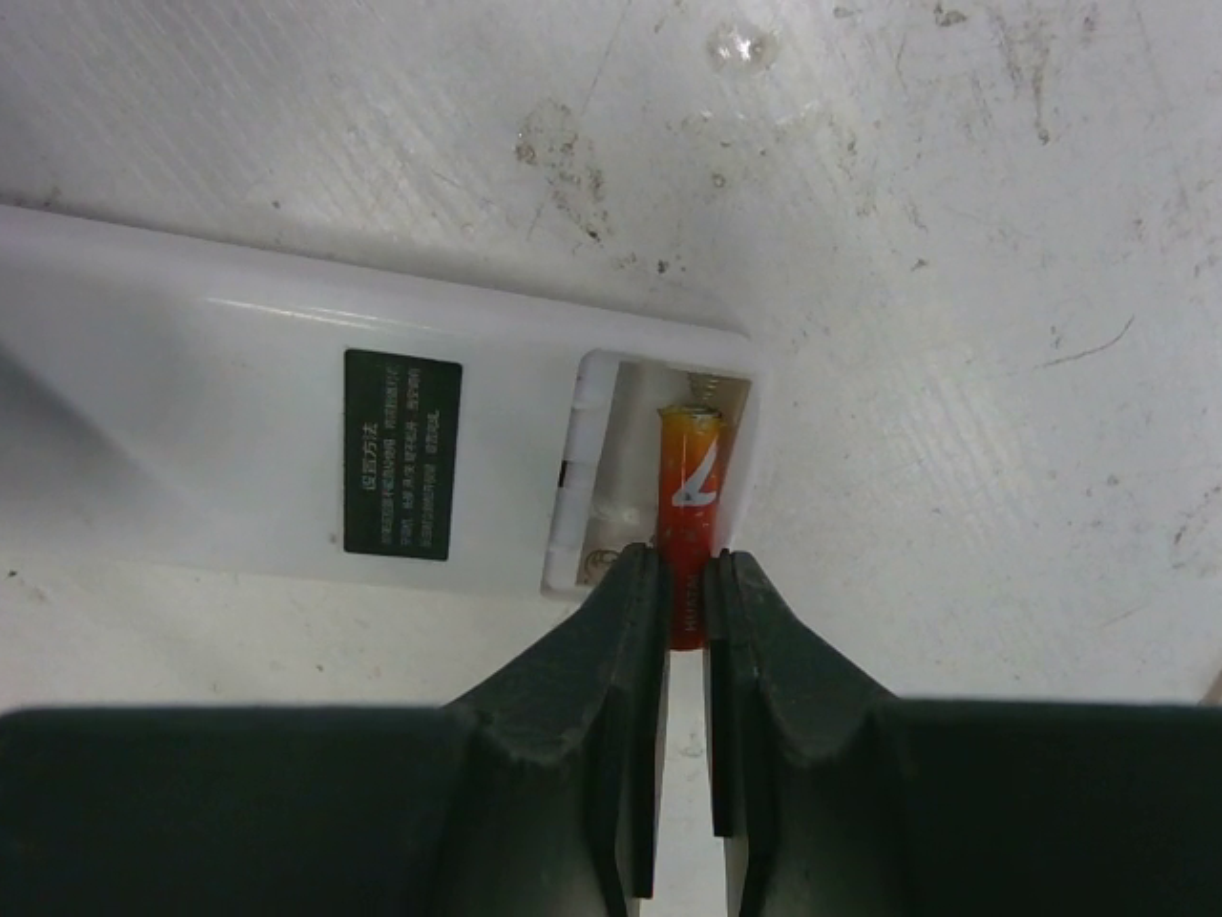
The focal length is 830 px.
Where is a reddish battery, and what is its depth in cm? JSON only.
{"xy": [688, 463], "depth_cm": 13.8}
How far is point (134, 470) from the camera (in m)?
0.129
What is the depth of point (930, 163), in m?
0.136
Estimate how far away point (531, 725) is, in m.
0.071
